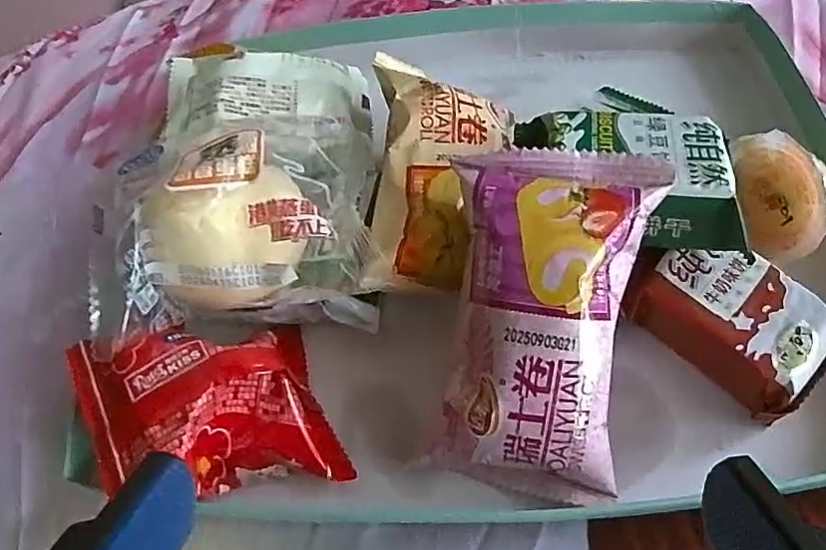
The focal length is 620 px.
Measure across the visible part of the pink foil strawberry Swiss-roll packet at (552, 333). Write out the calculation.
Real size ≈ 10.4 cm
Opposite edges: (543, 497), (563, 152)
Size in the image = √((563 − 543)² + (497 − 152)²) = 346 px
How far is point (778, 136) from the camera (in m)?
0.195
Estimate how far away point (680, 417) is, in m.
0.191
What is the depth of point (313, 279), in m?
0.179
